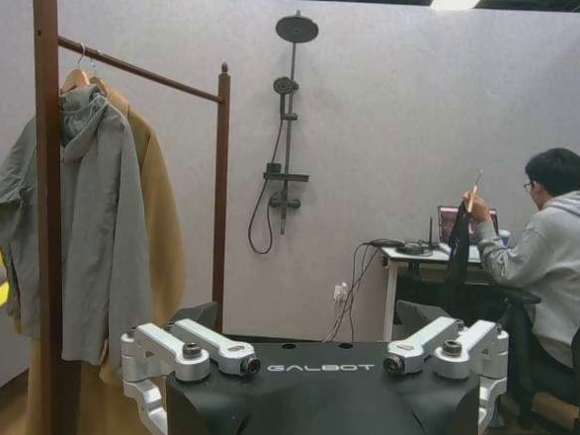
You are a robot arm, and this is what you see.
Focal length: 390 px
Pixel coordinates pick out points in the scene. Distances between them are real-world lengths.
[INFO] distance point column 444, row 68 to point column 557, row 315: 1.57 metres
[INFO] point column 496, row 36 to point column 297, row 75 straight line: 1.21 metres
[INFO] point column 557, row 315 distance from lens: 1.41 metres
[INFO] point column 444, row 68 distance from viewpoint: 2.35 metres
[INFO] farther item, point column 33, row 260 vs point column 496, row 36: point column 496, row 36
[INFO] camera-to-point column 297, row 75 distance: 2.39 metres
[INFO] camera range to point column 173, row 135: 2.45 metres
